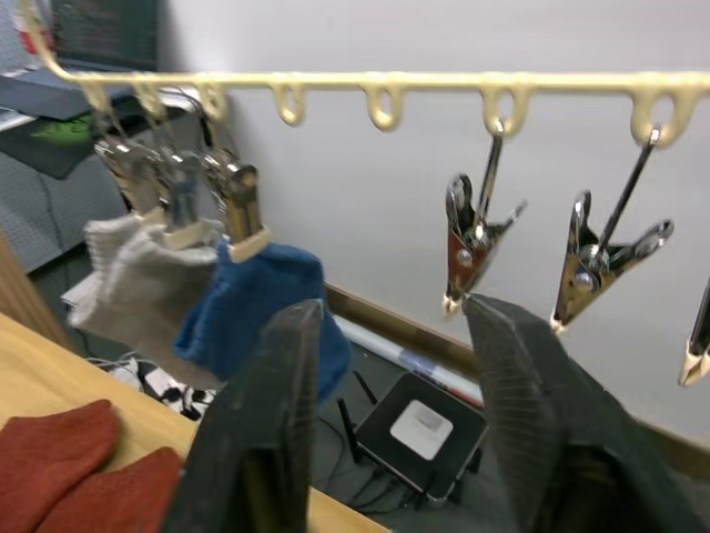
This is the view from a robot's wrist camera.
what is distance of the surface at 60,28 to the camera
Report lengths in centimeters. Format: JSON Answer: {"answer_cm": 109}
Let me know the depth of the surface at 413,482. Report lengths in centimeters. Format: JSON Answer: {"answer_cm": 90}
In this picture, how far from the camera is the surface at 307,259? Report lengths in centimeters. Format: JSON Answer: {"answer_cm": 31}
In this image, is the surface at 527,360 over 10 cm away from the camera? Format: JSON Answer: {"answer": false}
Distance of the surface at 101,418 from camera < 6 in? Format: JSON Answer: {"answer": false}
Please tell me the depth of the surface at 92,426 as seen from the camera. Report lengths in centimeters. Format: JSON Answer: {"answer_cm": 34}
